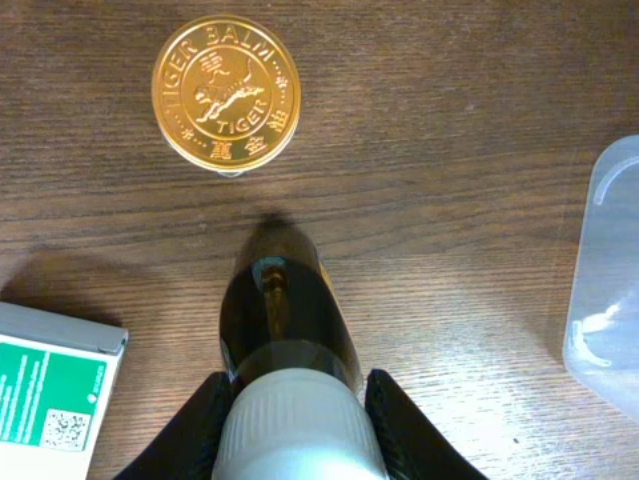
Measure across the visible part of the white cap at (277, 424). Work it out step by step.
Actual span: about 2.5 cm
Edge pixels: (224, 424), (370, 424)
Span in the image = 370 - 224 = 146 px
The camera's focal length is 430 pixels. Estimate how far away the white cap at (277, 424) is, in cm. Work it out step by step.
Depth = focal length * actual span / span in the image = 430 * 2.5 / 146 = 7.4 cm
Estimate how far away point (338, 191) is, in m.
0.174
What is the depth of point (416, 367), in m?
0.193
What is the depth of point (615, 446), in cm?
21.9
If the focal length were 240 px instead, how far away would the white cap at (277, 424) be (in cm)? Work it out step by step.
Depth = focal length * actual span / span in the image = 240 * 2.5 / 146 = 4.1 cm
